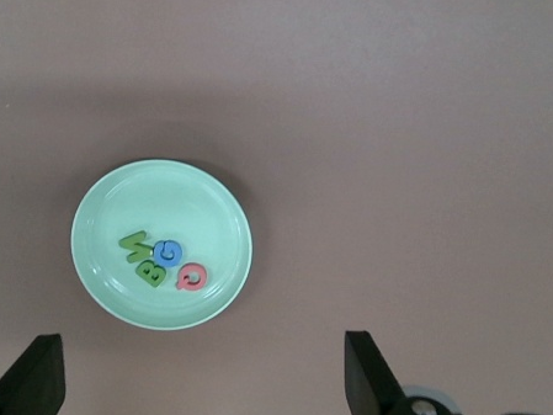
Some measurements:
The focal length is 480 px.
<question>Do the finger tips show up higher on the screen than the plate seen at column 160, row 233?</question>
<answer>No.</answer>
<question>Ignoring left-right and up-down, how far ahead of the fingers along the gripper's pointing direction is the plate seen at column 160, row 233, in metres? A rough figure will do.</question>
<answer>0.37 m from the fingertips.</answer>
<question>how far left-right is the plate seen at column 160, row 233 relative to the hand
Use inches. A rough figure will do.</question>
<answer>It comes to 3 in to the left.</answer>
